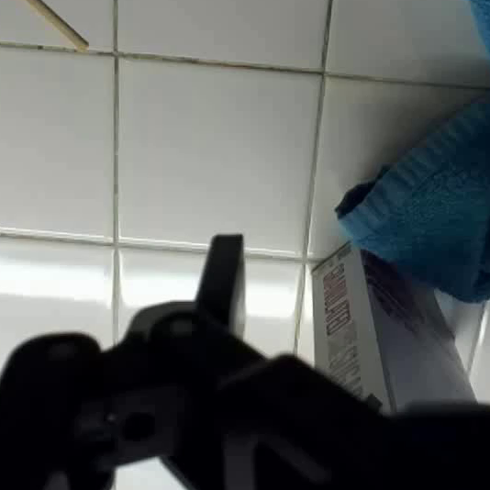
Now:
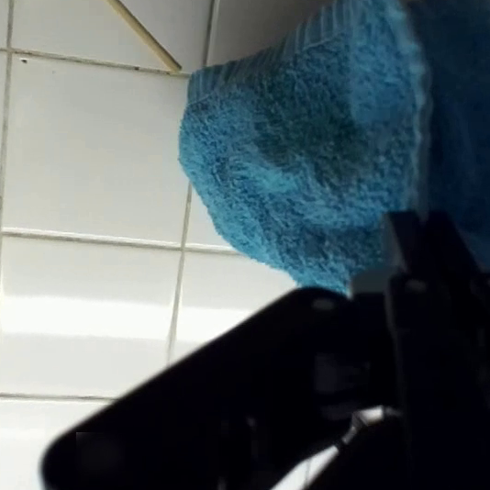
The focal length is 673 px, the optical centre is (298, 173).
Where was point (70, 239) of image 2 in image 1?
out of view
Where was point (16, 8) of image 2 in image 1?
out of view
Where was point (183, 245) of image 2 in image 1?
[115, 240]
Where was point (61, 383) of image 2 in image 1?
hidden
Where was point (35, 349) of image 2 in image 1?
out of view
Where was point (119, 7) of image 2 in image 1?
out of view
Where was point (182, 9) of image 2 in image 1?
out of view
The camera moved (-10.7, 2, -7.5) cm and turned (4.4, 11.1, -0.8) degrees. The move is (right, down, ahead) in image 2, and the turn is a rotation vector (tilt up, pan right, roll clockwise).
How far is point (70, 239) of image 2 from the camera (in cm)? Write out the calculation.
In image 1: out of view, so can't triangulate
Estimated depth ≈ 42.3 cm
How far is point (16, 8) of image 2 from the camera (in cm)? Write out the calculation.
In image 1: out of view, so can't triangulate
Estimated depth ≈ 38.3 cm
